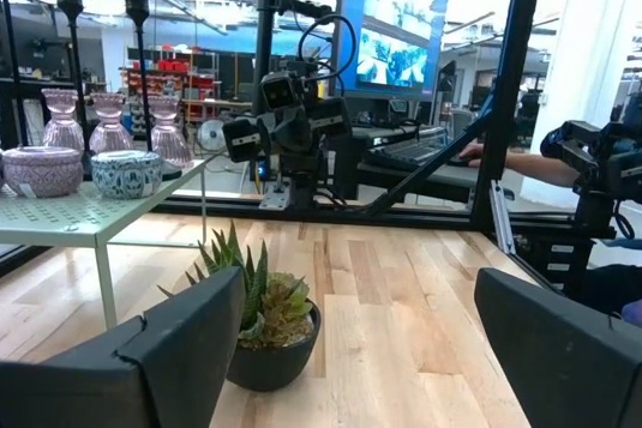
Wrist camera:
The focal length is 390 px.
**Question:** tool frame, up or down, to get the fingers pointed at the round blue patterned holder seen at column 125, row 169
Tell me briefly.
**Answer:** Go down.

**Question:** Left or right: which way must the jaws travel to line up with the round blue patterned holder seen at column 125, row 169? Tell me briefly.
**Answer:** I'm going with left.

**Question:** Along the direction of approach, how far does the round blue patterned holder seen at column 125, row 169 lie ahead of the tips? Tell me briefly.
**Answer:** Something like 28.7 cm.

